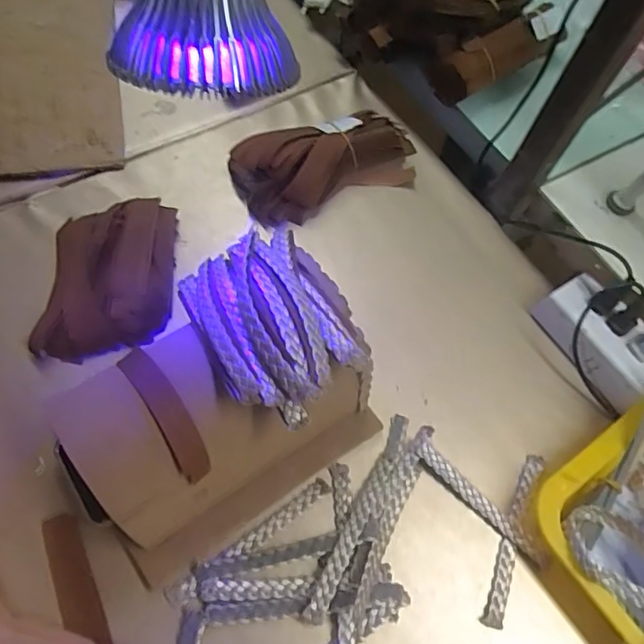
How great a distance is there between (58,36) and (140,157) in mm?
178

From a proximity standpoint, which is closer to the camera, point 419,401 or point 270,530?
point 270,530

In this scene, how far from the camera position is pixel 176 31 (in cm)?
25.1

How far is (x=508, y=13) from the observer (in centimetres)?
60.2

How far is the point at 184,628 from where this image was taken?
0.386 m

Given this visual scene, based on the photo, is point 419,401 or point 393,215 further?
point 393,215

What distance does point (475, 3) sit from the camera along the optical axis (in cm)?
58.2

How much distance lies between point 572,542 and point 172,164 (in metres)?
0.478

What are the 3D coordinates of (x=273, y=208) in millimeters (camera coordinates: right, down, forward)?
(-47, -110, 543)

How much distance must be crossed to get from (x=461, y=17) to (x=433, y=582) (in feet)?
1.729

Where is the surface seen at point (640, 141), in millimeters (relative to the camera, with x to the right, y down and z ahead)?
(337, -191, 598)

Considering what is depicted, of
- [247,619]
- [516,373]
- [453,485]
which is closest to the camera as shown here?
[247,619]

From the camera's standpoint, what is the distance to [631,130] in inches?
23.70

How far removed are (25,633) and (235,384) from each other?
8.32 inches

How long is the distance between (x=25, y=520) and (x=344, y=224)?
36.9 cm

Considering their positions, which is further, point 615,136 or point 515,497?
point 615,136

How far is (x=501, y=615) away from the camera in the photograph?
41.1 centimetres

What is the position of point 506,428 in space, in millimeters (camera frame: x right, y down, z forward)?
(157, 90, 481)

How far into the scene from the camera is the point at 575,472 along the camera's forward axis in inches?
16.69

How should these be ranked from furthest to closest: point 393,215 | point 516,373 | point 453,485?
point 393,215 → point 516,373 → point 453,485

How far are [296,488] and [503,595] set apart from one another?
0.172 m

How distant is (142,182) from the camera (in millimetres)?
551

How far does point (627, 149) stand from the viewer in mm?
593
